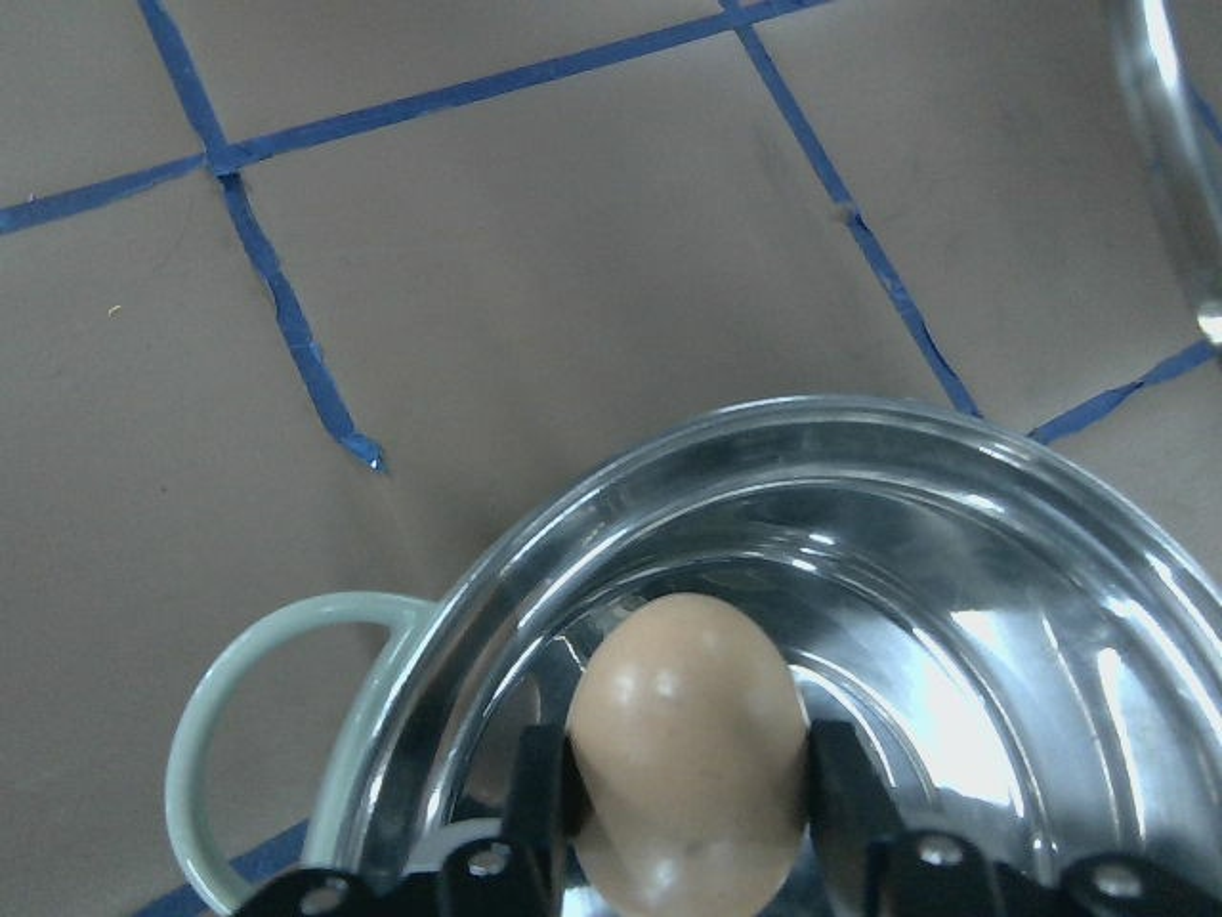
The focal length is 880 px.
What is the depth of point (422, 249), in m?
0.342
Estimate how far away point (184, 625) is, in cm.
28.7
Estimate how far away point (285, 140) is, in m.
0.342
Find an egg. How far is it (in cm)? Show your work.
Position in the image: (684, 715)
Opposite edges: (575, 755), (804, 755)
Apparent size = 804 - 575 = 229 px
Physical size ≈ 3.8 cm
Depth = focal length * physical size / apparent size = 880 * 3.8 / 229 = 14.6 cm
